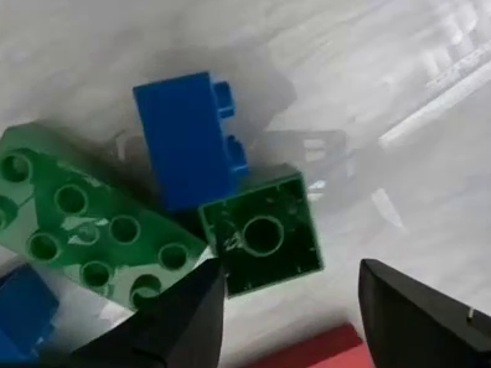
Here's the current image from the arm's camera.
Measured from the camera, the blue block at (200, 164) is 10.8 centimeters away.
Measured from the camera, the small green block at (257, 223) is 12.0 centimeters away.
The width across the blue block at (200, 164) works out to 2.0 centimeters.
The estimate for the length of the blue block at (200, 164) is 3.3 centimeters.
